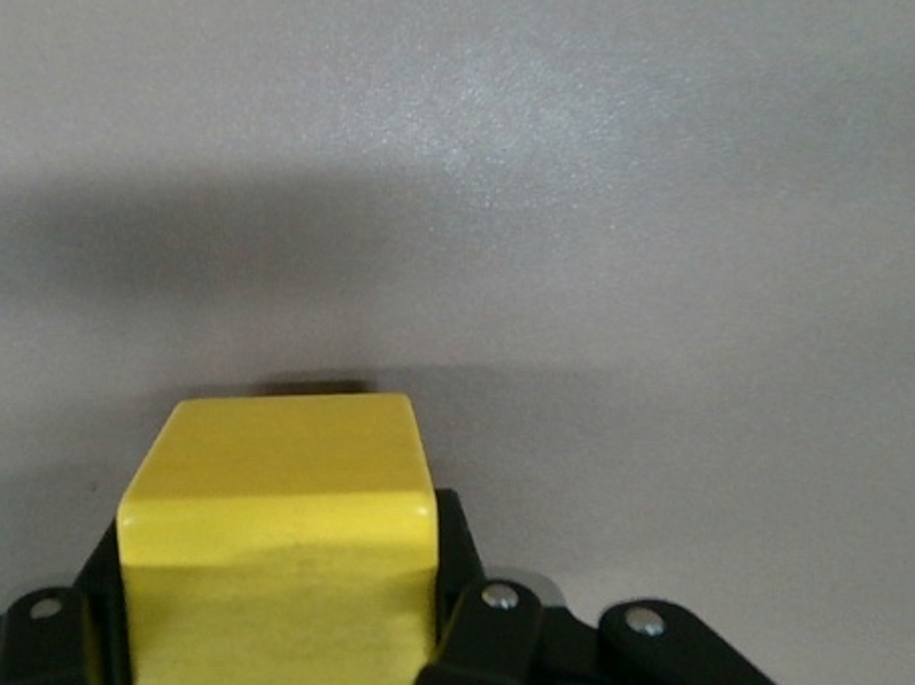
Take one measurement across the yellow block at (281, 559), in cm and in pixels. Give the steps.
Real size ~ 4.9 cm
Edges: (121, 559), (436, 559)
Size in pixels = 436 - 121 = 315 px
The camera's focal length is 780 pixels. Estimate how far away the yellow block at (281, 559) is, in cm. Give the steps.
Depth = focal length * real size / size in pixels = 780 * 4.9 / 315 = 12.1 cm
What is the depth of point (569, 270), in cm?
18.4
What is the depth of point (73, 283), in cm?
18.4
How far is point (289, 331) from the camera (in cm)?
18.5
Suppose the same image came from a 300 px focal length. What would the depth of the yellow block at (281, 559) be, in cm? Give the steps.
Depth = focal length * real size / size in pixels = 300 * 4.9 / 315 = 4.7 cm
